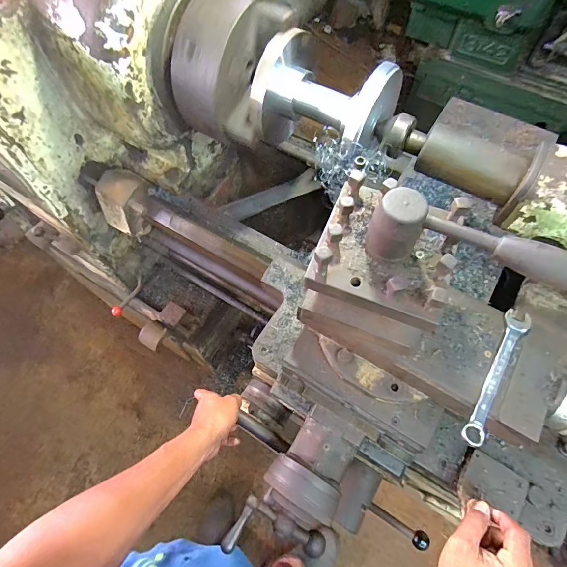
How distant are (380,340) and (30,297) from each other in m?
1.760

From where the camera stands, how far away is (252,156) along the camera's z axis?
3.094ft

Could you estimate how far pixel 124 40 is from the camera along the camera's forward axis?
1.679ft

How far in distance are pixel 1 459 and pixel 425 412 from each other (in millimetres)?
1612

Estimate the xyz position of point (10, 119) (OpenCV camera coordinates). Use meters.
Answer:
(-0.437, -0.263, 0.591)

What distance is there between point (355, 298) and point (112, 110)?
52.8 centimetres

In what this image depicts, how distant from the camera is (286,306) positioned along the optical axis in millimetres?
620

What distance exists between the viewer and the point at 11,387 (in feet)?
4.880

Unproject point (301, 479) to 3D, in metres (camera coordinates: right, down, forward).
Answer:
(0.024, 0.251, 0.471)

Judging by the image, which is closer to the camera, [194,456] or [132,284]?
[194,456]

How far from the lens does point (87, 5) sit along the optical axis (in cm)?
49.2

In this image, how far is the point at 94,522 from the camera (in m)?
0.389

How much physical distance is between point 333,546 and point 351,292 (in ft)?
3.858

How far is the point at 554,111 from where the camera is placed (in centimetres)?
165.0

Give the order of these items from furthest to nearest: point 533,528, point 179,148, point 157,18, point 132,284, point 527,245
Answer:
point 132,284
point 179,148
point 157,18
point 533,528
point 527,245

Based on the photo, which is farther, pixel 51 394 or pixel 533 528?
pixel 51 394

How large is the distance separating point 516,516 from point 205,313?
869mm

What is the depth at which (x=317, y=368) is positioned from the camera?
0.520 metres

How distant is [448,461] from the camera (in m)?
0.513

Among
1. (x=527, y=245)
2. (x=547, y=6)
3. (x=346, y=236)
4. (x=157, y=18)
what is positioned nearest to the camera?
(x=527, y=245)

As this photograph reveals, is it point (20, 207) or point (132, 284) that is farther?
point (132, 284)

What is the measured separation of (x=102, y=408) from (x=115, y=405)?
0.169 ft

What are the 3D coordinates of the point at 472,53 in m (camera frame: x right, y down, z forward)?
(0.853, -1.038, 1.666)
